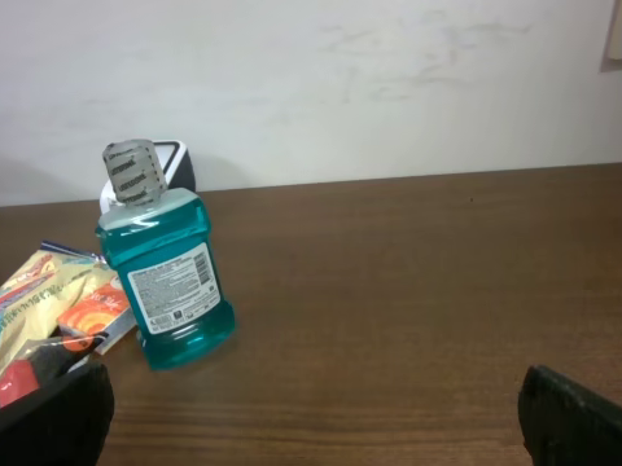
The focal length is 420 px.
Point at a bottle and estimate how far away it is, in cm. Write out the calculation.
Position in the image: (152, 232)
Edges: (110, 266), (207, 233)
Size in pixels = sqrt((207 - 110)^2 + (266 - 233)^2) = 102 px
Actual size: about 6.7 cm
Distance from the camera = focal length * actual size / size in pixels = 420 * 6.7 / 102 = 27.6 cm
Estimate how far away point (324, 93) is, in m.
0.57
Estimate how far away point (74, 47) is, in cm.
55.7
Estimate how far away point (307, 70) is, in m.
0.56
